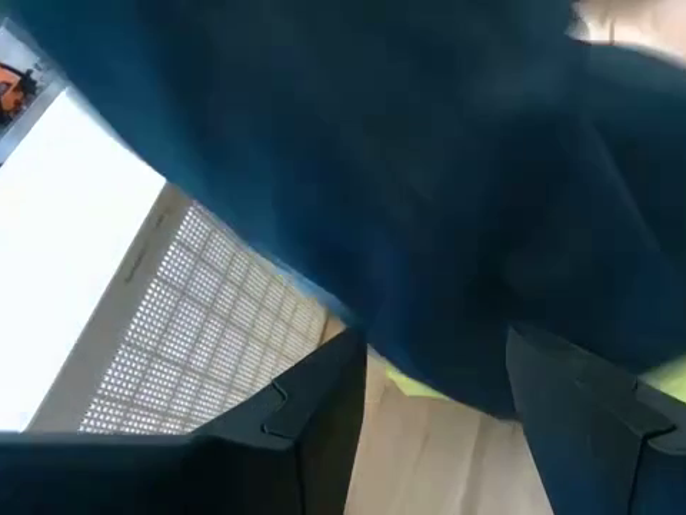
point (205, 364) depth value: 342 millimetres.
Euclidean point (183, 328)–point (395, 394): 180 millimetres.
camera proximity point (249, 326) vs point (183, 328): Point (183, 328).
point (395, 394) depth: 392 millimetres.
est. distance point (442, 439) to point (152, 421): 207 millimetres.
point (442, 439) z distance from camera: 351 millimetres.
3D dist point (205, 364) to point (249, 326): 50 millimetres.
